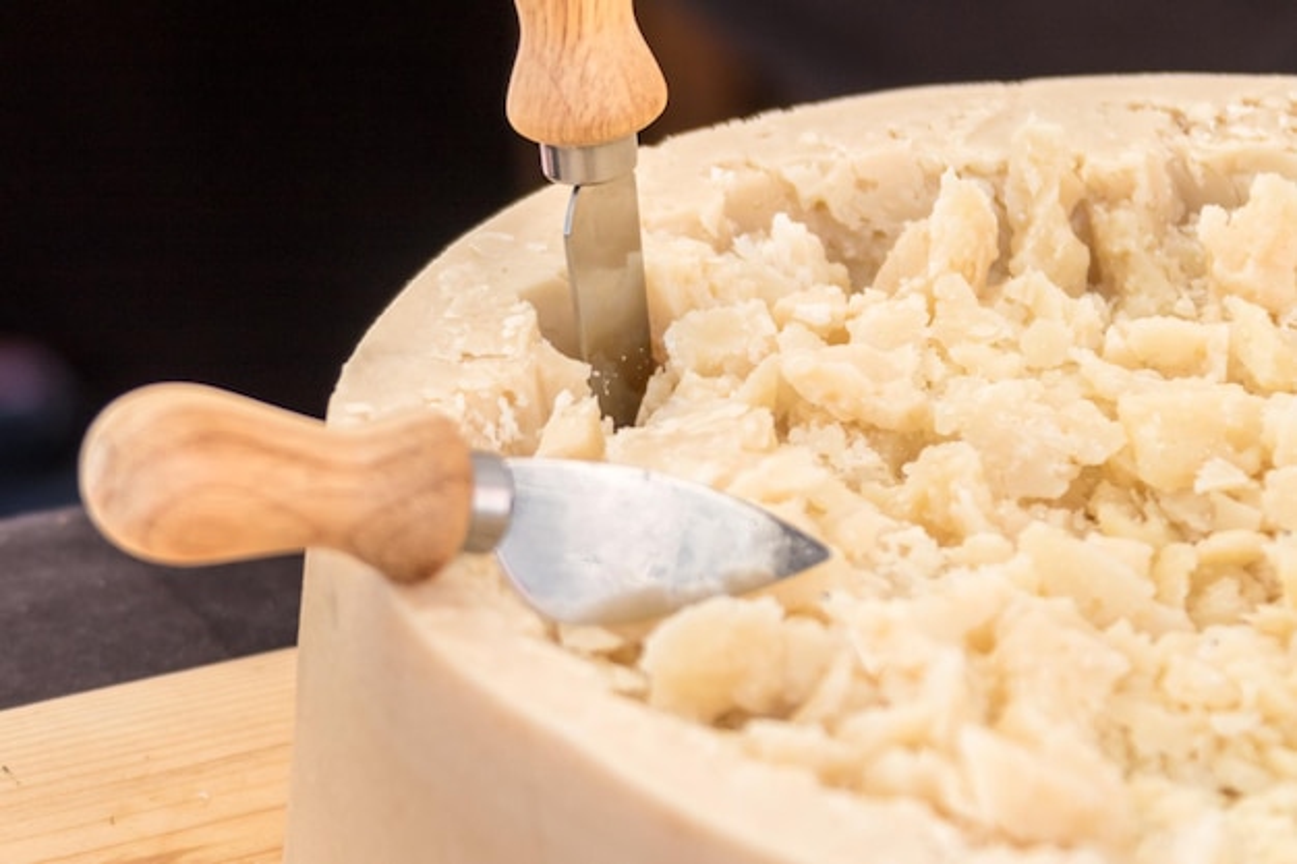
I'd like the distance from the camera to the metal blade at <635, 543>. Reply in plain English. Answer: Its depth is about 25.1 inches.
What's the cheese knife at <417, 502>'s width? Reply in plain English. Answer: It measures about 1.5 inches.
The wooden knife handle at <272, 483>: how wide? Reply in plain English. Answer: Something like 1.3 inches.
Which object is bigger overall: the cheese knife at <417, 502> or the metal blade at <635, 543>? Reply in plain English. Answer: The cheese knife is bigger.
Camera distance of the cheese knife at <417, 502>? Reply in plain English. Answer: 23.6 inches, roughly.
